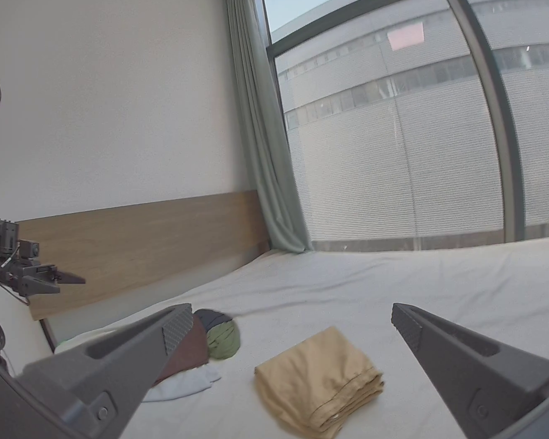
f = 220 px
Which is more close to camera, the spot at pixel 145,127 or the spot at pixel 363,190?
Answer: The spot at pixel 145,127
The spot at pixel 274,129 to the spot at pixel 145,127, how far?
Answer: Approximately 0.82 m
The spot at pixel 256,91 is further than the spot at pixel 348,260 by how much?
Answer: Approximately 0.25 m
